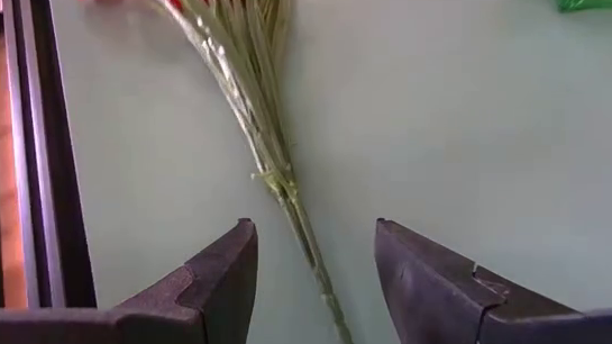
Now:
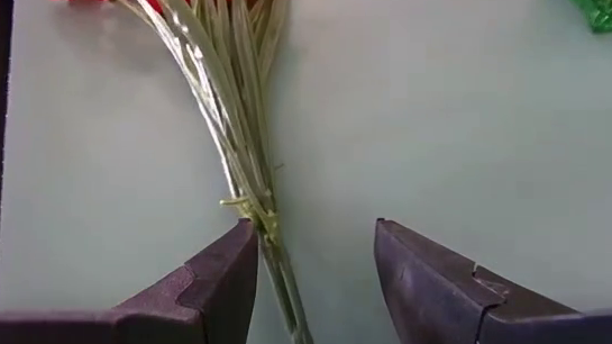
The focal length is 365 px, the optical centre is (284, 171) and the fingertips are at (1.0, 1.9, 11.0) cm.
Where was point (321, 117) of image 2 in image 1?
[329, 98]
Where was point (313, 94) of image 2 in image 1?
[321, 78]
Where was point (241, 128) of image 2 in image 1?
[263, 115]
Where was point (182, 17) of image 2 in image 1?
[205, 19]
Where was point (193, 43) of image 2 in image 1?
[216, 41]
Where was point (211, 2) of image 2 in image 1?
[228, 2]
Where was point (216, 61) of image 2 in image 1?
[237, 57]
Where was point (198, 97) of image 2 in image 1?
[224, 89]
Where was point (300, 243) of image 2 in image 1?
[316, 205]
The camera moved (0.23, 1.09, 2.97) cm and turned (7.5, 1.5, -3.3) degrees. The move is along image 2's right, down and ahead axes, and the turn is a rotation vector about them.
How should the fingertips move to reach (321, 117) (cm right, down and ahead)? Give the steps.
In image 1: (329, 98)
Lens distortion: small
Corrected for the turn = (329, 98) rotated by (-7.5, -1.5, 3.3) degrees = (321, 149)
Parallax in y = 149 - 117 = 32 px
Pixels from centre = 149 - 171 = -22 px
Depth = (focal length × move down - pixels from centre × move ahead) / parallax = (365 × 1.09 - (-22) × 2.97) / 32 = (397.85 - (-65.34)) / 32 = 463.19 / 32 = 14.5 cm
Right of the camera = (x - centre x) × depth / focal length = (321 - 284) × 14.5 / 365 = 1.5 cm
Down from the camera = (y - centre y) × depth / focal length = (117 - 171) × 14.5 / 365 = -2.1 cm
From the fingertips = (right, down, depth) - fingertips = (1.5, -2.1, 14.5) - (1.0, 1.9, 11.0) = (0.5, -4.0, 3.5) cm
Between the fingers? no
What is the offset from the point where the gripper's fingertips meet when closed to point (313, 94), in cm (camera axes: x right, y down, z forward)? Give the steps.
In image 1: (321, 78)
Lens distortion: small
Corrected for the turn = (321, 78) rotated by (-7.5, -1.5, 3.3) degrees = (314, 130)
Parallax in y = 130 - 94 = 36 px
Pixels from centre = 130 - 171 = -41 px
Depth = (focal length × move down - pixels from centre × move ahead) / parallax = (365 × 1.09 - (-41) × 2.97) / 36 = (397.85 - (-121.77)) / 36 = 519.62 / 36 = 14.4 cm
Right of the camera = (x - centre x) × depth / focal length = (313 - 284) × 14.4 / 365 = 1.1 cm
Down from the camera = (y - centre y) × depth / focal length = (94 - 171) × 14.4 / 365 = -3.0 cm
From the fingertips = (right, down, depth) - fingertips = (1.1, -3.0, 14.4) - (1.0, 1.9, 11.0) = (0.1, -4.9, 3.4) cm
Between the fingers? no
